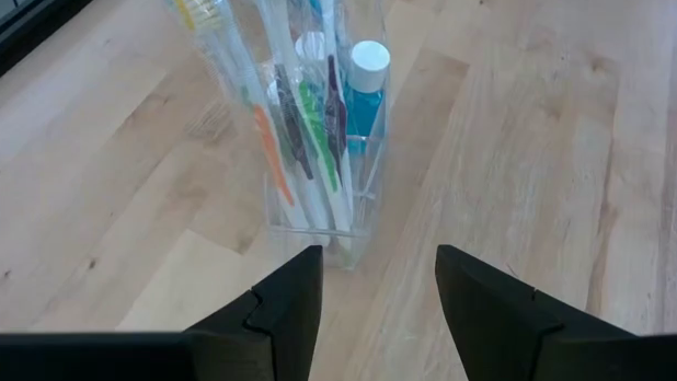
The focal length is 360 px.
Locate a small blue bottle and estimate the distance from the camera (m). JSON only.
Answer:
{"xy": [365, 87], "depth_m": 0.208}

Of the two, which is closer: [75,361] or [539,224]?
[75,361]

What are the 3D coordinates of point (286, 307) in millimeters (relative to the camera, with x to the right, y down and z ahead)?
(-10, 22, 67)

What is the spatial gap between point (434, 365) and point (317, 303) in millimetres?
168

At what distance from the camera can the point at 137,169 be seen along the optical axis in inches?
10.53

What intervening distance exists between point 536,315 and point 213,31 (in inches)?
5.41

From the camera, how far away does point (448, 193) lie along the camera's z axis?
0.275 m

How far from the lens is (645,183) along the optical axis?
0.950 ft

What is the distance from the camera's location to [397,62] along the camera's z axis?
328 millimetres

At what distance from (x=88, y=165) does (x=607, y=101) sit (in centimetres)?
44.7

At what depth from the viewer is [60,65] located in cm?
30.3

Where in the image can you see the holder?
[322,138]

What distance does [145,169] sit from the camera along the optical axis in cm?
26.8

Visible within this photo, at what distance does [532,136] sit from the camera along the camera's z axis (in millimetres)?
303

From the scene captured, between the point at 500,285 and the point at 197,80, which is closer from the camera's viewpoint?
the point at 500,285

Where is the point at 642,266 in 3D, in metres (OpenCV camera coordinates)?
(0.229, 0.057, 0.259)

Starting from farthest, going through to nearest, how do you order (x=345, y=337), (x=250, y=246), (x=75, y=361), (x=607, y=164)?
(x=607, y=164) → (x=250, y=246) → (x=345, y=337) → (x=75, y=361)

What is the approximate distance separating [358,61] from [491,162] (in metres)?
0.154

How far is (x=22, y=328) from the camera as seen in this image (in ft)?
0.713
